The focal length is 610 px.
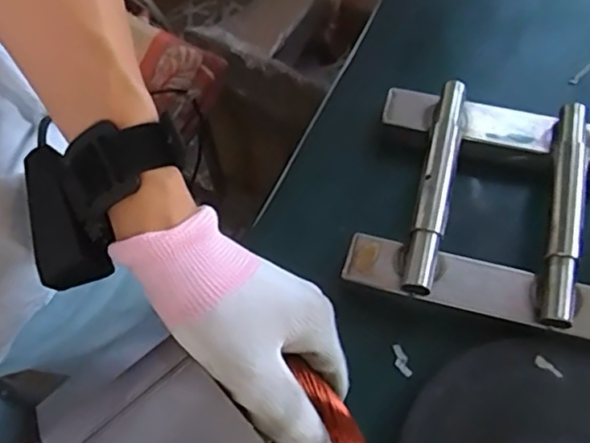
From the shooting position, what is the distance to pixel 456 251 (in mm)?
436

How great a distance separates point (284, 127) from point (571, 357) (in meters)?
0.67

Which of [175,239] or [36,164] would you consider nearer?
[175,239]

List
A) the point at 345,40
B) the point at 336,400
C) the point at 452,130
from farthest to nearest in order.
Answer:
1. the point at 345,40
2. the point at 452,130
3. the point at 336,400

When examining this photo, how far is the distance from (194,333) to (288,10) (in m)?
1.07

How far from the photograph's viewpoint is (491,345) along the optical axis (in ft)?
1.36

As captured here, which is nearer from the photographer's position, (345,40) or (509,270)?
(509,270)

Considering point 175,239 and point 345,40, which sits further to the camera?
point 345,40

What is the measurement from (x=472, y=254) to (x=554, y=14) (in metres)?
0.30

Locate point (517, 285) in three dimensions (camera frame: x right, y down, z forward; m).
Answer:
(0.151, 0.044, 0.419)

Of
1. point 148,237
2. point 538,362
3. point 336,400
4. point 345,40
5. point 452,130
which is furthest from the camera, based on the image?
point 345,40

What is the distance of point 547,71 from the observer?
0.54m

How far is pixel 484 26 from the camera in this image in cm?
58.3

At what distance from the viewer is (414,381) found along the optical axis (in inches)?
16.34

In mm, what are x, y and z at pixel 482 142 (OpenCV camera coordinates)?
(147, -61, 481)

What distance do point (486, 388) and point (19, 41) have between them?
1.118 feet

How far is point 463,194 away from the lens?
496 mm

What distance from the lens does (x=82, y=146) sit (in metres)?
0.27

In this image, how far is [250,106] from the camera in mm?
1008

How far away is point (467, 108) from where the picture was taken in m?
0.49

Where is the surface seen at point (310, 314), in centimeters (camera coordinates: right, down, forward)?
(0.7, 4.3, 28.6)

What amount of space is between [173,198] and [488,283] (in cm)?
24.1

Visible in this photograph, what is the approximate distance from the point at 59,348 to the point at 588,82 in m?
0.48
